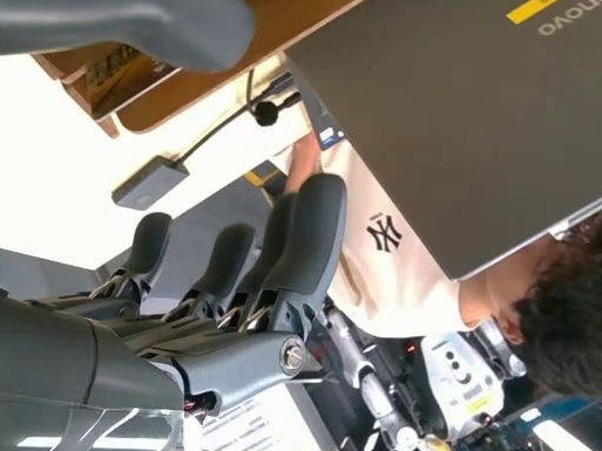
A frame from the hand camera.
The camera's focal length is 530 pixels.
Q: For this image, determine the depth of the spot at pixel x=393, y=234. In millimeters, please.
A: Somewhere near 932 millimeters.
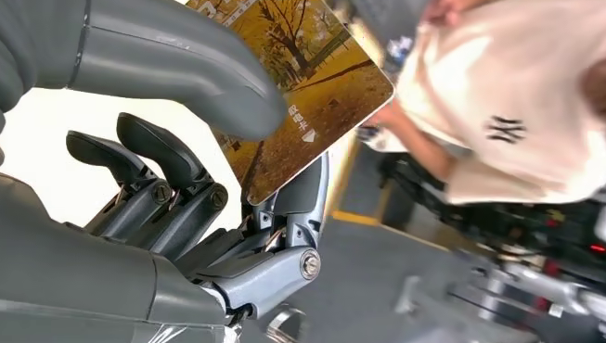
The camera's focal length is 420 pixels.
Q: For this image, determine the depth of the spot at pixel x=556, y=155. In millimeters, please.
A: Somewhere near 780 millimeters.
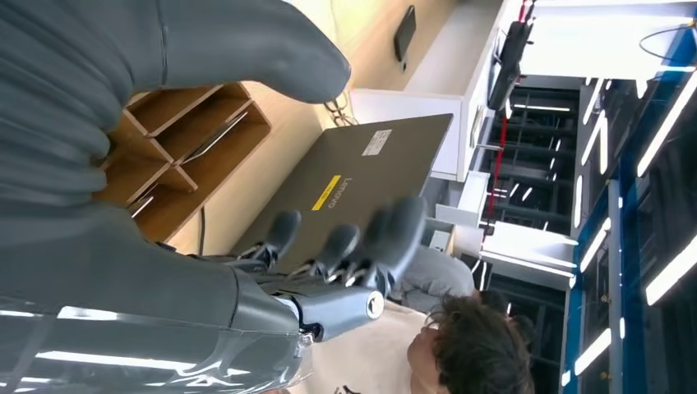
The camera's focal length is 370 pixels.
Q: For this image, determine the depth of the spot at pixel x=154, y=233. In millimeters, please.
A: Somewhere near 268 millimeters.
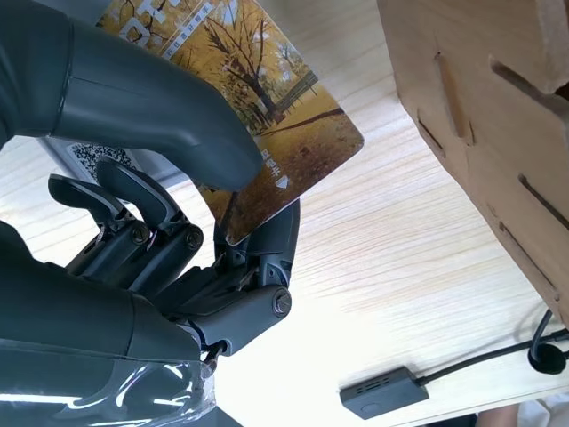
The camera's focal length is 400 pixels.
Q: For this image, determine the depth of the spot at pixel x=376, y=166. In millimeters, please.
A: Somewhere near 227 millimeters.
